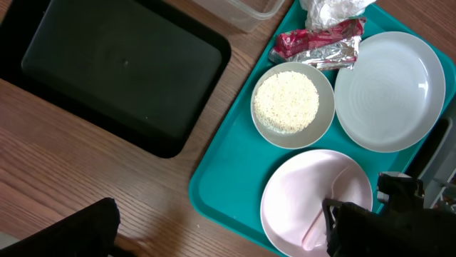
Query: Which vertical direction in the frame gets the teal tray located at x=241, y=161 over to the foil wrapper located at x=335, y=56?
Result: Up
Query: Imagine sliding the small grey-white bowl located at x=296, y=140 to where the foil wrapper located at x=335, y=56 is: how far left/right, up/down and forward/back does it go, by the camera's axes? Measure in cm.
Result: Right: 4.5 centimetres / up: 11.8 centimetres / back: 3.2 centimetres
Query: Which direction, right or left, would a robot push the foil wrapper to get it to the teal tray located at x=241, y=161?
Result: Left
